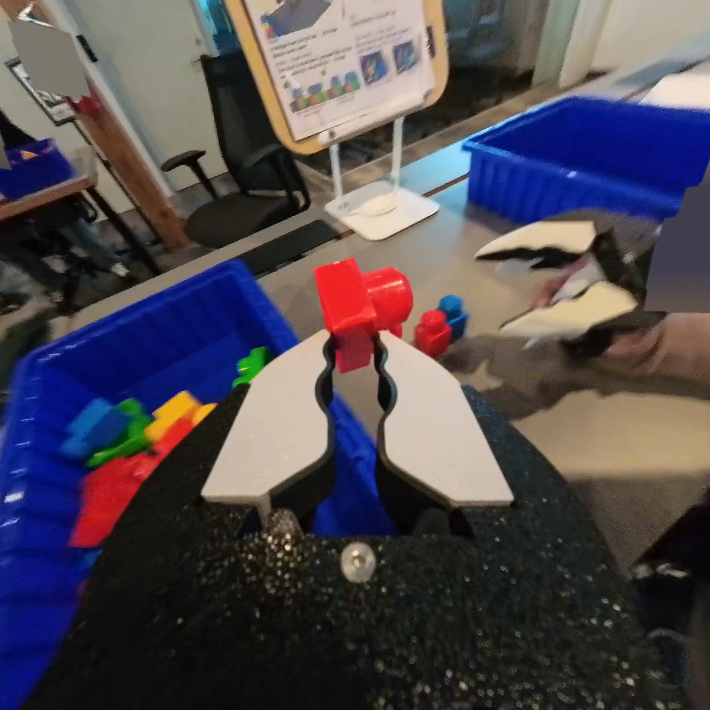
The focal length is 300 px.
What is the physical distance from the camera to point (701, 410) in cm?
28.4

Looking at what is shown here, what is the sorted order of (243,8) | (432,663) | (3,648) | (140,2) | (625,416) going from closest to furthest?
(432,663)
(3,648)
(625,416)
(243,8)
(140,2)

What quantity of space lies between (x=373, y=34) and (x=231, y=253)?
43.6 centimetres

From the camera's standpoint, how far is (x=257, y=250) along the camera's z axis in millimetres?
618

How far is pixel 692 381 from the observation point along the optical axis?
0.302 meters

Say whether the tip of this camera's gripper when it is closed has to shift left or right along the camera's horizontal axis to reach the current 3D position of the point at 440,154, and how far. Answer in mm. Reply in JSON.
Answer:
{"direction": "right", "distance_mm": 219}

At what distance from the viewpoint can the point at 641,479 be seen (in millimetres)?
257

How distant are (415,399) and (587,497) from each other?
269 millimetres

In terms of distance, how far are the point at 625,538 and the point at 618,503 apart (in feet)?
0.086

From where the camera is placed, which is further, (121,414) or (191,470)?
(121,414)

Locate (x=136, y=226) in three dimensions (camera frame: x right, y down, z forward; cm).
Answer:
(-210.8, -123.8, 287.0)

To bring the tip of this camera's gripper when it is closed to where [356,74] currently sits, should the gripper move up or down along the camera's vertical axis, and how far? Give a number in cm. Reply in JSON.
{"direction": "up", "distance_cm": 43.5}

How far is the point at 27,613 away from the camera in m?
0.204

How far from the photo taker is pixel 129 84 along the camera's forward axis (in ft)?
8.583

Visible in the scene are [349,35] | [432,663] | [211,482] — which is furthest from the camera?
[349,35]

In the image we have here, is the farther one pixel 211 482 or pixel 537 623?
pixel 211 482

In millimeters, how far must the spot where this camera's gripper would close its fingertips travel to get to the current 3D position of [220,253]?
612

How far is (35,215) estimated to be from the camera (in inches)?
49.29

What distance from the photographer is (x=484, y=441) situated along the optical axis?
76 mm

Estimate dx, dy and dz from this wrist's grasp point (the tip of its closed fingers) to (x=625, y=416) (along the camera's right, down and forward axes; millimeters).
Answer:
(265, 69, 148)

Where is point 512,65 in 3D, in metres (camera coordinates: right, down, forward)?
(1.704, -3.127, 3.219)

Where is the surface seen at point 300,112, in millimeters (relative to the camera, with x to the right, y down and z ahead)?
(-84, -374, 458)

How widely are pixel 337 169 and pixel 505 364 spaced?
46.6 centimetres

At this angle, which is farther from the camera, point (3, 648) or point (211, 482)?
point (3, 648)

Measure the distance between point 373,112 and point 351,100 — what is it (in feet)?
0.134

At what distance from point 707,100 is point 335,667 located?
3.973 feet

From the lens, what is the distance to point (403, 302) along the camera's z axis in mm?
139
